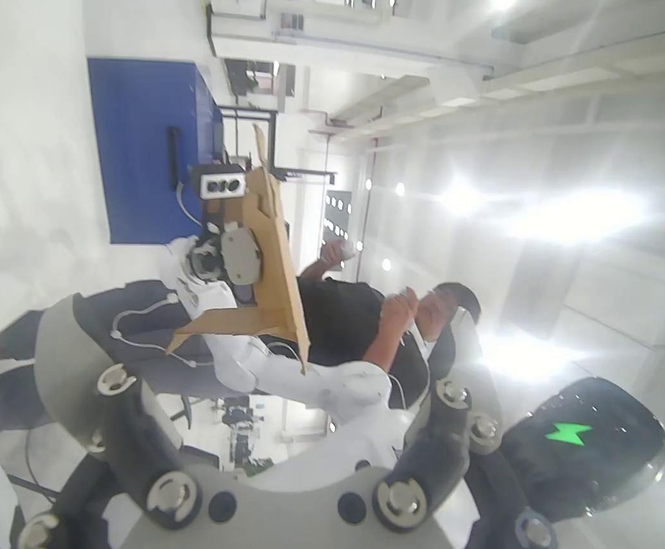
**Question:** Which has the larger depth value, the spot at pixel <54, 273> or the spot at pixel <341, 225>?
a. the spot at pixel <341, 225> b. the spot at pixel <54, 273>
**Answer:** a. the spot at pixel <341, 225>

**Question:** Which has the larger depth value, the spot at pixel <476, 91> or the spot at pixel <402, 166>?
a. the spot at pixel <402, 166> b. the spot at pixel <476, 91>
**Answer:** a. the spot at pixel <402, 166>

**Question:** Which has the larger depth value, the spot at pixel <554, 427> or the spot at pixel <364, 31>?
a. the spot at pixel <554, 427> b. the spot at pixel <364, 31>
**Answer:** b. the spot at pixel <364, 31>

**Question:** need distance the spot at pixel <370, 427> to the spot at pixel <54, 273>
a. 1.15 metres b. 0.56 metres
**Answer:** b. 0.56 metres

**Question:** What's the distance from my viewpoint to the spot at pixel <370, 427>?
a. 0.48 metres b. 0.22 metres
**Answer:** a. 0.48 metres

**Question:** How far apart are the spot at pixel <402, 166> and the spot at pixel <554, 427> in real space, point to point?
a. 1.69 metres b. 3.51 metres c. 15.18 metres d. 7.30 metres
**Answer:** d. 7.30 metres

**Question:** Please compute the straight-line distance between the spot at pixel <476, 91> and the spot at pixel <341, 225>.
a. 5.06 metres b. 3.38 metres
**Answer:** b. 3.38 metres

